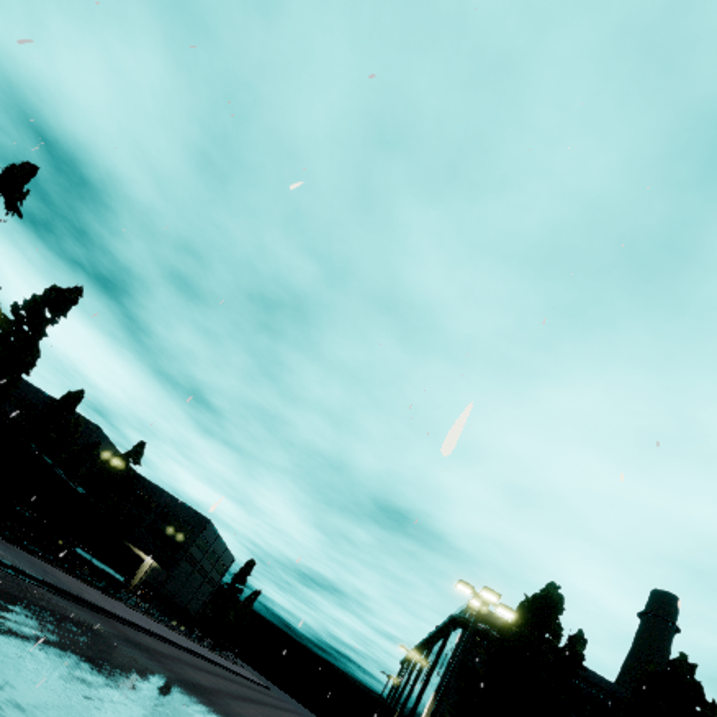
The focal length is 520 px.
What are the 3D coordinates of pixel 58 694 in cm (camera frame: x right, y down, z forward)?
(-680, 763, 1048)

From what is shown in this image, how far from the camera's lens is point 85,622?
2211 centimetres

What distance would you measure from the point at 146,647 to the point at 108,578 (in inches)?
626

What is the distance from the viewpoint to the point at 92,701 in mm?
11796

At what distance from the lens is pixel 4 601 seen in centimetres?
1500

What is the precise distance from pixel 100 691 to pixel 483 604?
14.9 meters

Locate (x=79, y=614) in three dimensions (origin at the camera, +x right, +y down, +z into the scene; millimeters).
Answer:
(-13611, 12518, 22999)

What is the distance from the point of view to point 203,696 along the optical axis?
26.4 metres

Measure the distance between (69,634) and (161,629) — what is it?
34033 millimetres

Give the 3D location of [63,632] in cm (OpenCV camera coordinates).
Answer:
(-1058, 984, 1677)

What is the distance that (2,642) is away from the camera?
1114cm

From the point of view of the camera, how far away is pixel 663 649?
47.8m

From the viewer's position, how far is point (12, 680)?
9.39 metres

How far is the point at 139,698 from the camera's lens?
15674mm

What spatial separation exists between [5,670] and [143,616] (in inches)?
1686

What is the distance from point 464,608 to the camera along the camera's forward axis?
42.8 metres
